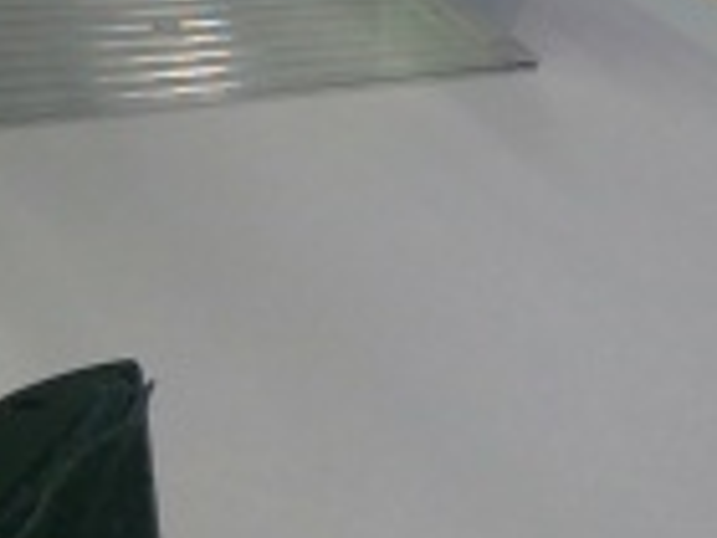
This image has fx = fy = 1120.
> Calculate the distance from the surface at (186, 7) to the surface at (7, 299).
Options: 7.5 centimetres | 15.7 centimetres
15.7 centimetres
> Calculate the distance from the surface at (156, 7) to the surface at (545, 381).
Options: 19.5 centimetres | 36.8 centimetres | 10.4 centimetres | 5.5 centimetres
19.5 centimetres
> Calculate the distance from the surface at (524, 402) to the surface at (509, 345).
2.0 centimetres.
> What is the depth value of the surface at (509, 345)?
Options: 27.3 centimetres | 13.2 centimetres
27.3 centimetres
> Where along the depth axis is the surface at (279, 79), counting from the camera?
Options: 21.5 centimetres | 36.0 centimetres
36.0 centimetres
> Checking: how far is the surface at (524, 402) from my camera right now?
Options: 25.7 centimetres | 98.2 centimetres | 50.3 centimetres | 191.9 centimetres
25.7 centimetres
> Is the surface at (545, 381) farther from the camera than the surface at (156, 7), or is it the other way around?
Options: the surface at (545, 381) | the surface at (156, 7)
the surface at (156, 7)
